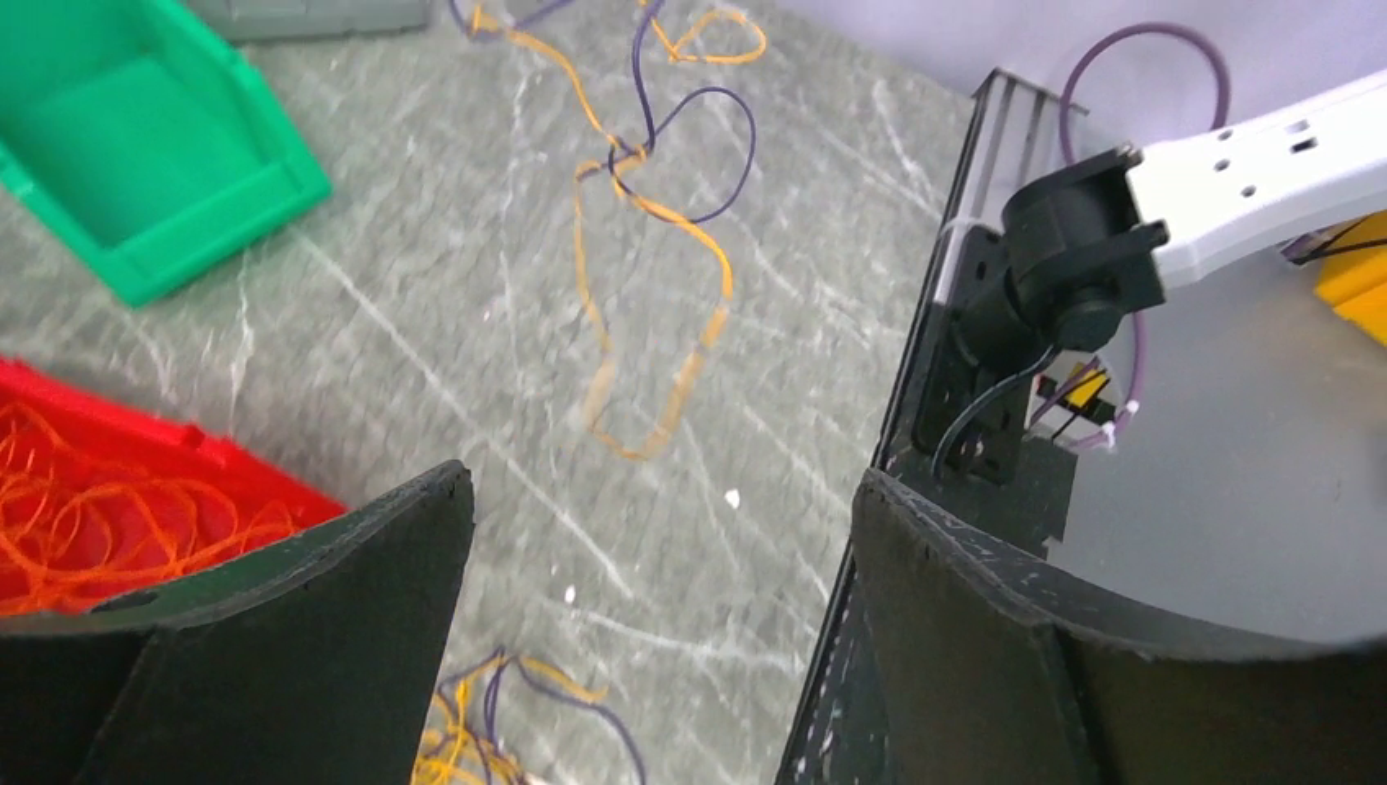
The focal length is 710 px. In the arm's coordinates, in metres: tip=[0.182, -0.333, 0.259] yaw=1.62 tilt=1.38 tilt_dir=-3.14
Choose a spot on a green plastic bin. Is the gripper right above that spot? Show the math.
Green plastic bin: pixel (156, 159)
Spot straight below the gripper: (579, 649)
Offset right in the image ~ -0.274 m
Offset up in the image ~ 0.263 m
Image right, in the arm's axes = (cos(yaw), sin(yaw)) = (cos(1.62), sin(1.62)) = (-0.049, 0.999)
Image up, in the arm's axes = (-sin(yaw), cos(yaw)) = (-0.999, -0.049)
Move = offset right * image right + offset up * image up = -0.274 * (-0.049, 0.999) + 0.263 * (-0.999, -0.049) = (-0.249, -0.287) m
New position = tip + move = (0.182, -0.333) + (-0.249, -0.287) = (-0.067, -0.620) m
Length of the move = sqrt((-0.249)**2 + (-0.287)**2) = 0.380 m
Lined up (within 0.02 m)? 0.380 >= 0.02, so no
